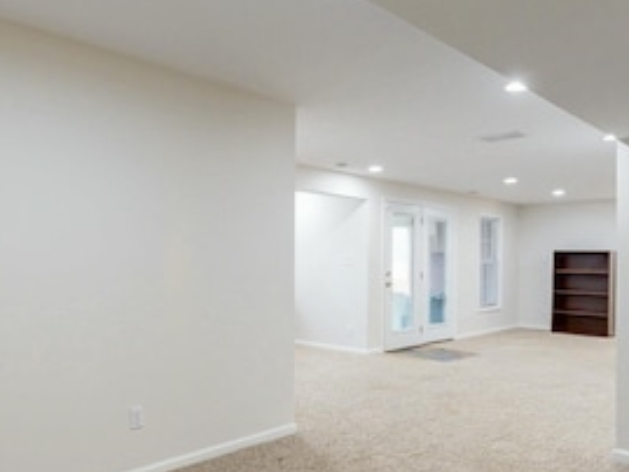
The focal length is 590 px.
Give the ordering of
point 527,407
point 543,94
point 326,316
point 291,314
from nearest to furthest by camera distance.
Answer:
point 543,94, point 291,314, point 527,407, point 326,316

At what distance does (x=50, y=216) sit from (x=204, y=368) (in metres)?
1.30

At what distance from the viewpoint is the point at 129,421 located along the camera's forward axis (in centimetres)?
314

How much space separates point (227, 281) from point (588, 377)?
4.43 metres

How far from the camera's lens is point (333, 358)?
23.7 feet

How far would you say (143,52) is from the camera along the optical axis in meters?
3.09

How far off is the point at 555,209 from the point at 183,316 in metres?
8.70

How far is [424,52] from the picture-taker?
10.2 feet

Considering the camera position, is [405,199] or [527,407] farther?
[405,199]

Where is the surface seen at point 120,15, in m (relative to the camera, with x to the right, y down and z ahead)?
(-0.87, -0.97, 2.62)

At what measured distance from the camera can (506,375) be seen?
20.8 ft

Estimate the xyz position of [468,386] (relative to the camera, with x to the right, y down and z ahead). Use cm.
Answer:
(150, 149, 576)

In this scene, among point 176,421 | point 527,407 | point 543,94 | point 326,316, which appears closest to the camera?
point 543,94

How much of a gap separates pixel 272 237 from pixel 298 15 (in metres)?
1.70

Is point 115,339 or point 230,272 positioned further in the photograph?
point 230,272

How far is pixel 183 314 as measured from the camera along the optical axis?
3.43 metres

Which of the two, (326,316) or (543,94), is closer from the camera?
(543,94)

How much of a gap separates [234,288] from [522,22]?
2.37m

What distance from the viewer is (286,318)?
13.4ft

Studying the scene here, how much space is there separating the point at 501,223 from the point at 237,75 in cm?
788

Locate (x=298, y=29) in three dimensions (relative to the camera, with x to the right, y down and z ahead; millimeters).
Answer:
(-85, -959, 2781)

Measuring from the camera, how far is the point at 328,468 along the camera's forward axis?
3433 millimetres

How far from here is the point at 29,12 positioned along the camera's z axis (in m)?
2.61
